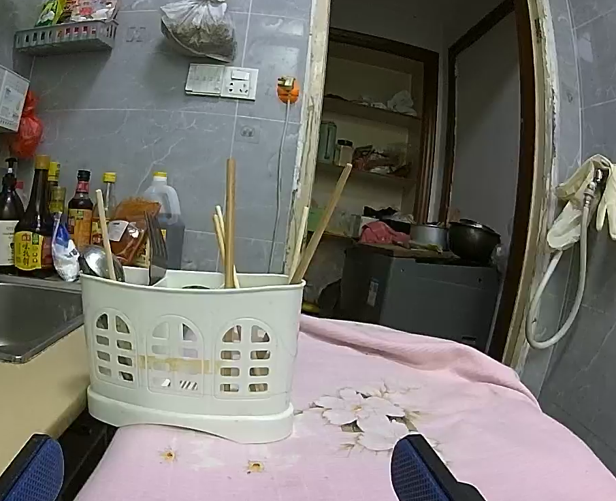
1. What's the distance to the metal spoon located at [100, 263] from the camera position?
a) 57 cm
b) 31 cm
b
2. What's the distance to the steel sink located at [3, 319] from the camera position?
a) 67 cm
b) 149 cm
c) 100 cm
a
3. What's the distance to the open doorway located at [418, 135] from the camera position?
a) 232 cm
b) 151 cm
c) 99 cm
a
